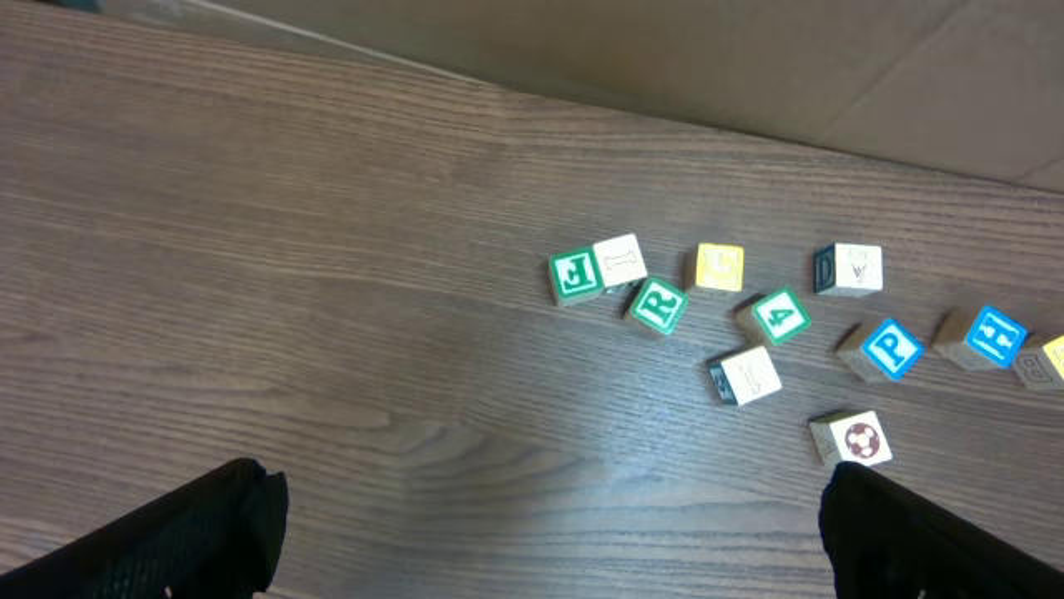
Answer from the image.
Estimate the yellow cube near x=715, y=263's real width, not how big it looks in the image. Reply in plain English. That'd be about 0.035 m.
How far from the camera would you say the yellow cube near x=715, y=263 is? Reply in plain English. Its depth is about 0.356 m.
